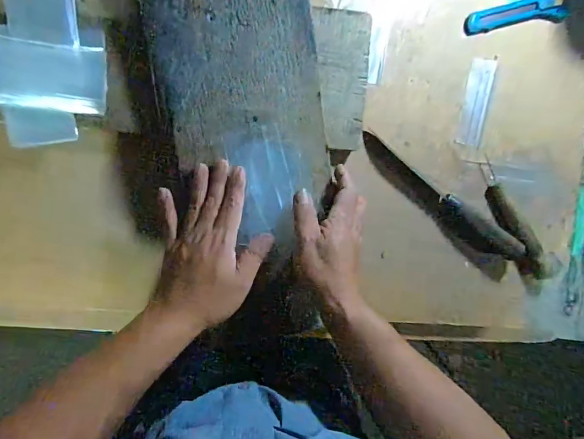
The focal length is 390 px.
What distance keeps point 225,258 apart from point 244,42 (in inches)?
9.03

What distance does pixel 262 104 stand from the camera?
0.422 m

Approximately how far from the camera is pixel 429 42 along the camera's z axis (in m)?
0.508

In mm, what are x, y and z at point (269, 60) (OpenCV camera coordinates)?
(-25, -172, 419)

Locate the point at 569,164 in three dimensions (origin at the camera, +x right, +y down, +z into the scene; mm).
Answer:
(374, -73, 552)

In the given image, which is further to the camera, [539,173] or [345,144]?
[539,173]

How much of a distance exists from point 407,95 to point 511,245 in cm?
23.5

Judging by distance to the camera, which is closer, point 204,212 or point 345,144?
point 204,212

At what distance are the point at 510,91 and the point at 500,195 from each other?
135 millimetres

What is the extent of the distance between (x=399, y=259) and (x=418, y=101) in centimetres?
20.5

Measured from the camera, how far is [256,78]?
1.372ft

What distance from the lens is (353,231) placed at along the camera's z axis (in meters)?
0.413

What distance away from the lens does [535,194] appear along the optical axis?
540 millimetres

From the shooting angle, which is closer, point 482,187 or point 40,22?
point 40,22

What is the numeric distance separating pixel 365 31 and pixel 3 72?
15.66 inches

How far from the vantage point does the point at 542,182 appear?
0.540 meters

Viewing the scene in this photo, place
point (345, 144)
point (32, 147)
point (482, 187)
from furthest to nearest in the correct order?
point (482, 187)
point (345, 144)
point (32, 147)

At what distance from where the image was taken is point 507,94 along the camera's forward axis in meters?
0.529

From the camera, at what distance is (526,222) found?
0.534 meters

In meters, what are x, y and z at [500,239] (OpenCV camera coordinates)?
(0.269, 0.026, 0.522)

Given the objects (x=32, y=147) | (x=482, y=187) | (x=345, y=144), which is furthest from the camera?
(x=482, y=187)

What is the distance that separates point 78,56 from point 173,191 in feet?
0.567

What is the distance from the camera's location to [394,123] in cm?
51.0
